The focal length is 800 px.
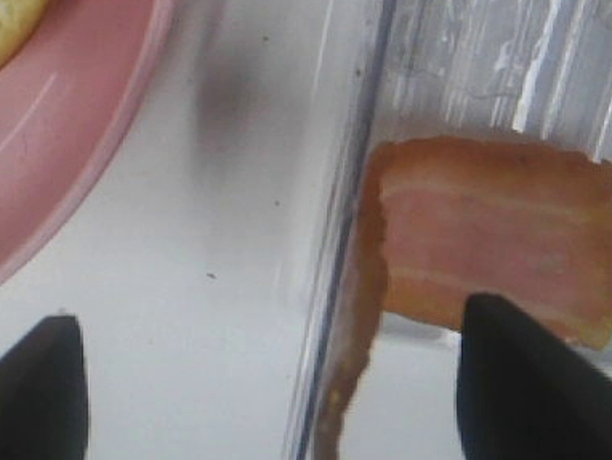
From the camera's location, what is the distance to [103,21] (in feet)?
0.479

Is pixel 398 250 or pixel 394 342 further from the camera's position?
pixel 394 342

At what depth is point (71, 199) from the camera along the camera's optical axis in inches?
5.71

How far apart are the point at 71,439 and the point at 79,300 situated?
0.085 m

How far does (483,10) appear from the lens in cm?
17.0

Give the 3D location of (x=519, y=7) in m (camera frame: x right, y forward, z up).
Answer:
(0.045, 0.171, 0.047)

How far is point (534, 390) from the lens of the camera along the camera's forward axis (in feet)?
0.315

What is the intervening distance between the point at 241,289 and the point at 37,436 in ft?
0.323

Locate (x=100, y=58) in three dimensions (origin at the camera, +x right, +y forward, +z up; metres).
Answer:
(-0.039, 0.147, 0.032)

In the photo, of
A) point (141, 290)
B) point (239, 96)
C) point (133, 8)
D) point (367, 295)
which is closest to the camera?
point (367, 295)

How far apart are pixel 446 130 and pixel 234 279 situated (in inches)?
2.39

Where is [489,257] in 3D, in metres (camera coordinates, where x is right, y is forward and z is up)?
(0.039, 0.176, -0.006)

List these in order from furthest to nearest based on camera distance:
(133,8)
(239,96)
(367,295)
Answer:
(239,96) → (133,8) → (367,295)

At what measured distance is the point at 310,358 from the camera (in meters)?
0.203

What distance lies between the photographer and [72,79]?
0.152 meters

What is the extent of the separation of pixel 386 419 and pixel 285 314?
0.131ft

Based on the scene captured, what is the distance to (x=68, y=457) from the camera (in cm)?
11.0

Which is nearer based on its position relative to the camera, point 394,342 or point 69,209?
point 69,209

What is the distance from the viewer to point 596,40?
0.175m

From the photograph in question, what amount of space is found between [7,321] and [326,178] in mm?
85

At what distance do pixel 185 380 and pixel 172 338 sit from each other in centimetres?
1.2

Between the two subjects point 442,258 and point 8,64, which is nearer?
point 8,64

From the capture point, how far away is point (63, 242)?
187 mm
